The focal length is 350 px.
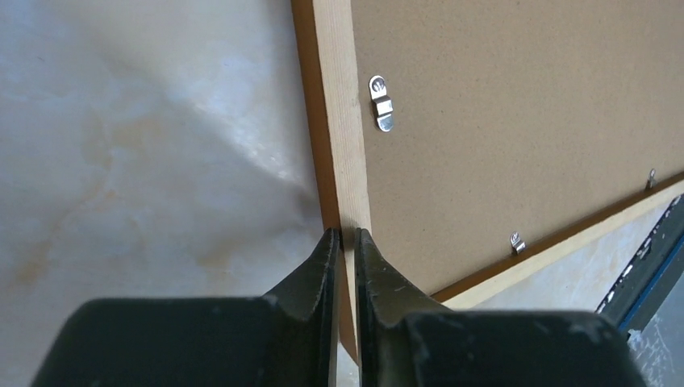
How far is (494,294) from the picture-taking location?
0.246 m

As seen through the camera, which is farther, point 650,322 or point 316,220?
point 650,322

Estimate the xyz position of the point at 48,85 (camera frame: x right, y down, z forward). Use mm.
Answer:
(-90, -32, 104)

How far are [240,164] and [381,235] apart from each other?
7.9 centimetres

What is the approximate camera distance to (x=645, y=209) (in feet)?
0.988

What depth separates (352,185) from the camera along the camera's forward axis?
0.144 meters

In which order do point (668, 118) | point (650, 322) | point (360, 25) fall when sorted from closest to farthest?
point (360, 25)
point (668, 118)
point (650, 322)

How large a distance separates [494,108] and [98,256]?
0.196 metres

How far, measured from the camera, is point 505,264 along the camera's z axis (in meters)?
0.233

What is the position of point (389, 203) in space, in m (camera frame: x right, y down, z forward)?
(0.021, 0.005, 0.175)

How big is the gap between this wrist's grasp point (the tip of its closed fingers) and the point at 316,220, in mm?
20

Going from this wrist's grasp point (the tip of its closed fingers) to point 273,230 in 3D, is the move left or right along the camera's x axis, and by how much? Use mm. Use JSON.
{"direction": "left", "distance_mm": 33}

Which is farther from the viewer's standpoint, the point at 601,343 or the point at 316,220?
the point at 316,220

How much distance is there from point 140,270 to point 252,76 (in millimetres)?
84

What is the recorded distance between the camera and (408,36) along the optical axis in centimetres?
15.5

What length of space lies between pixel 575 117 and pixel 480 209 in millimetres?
95

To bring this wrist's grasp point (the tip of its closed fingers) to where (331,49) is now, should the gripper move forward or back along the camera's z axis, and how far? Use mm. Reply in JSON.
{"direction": "back", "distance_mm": 22}

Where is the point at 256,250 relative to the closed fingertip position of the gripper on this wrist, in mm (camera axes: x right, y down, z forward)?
(-39, 5, 2)

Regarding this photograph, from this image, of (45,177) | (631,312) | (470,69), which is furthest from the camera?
(631,312)

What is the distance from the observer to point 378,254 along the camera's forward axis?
4.48 inches

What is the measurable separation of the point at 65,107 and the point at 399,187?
135 millimetres

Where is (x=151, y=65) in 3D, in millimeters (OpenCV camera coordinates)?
(-65, -42, 114)

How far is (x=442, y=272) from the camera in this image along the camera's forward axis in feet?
0.683

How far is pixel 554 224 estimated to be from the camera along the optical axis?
251mm

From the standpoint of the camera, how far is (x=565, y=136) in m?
0.229

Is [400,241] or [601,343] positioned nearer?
[601,343]

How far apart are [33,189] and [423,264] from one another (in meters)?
0.173
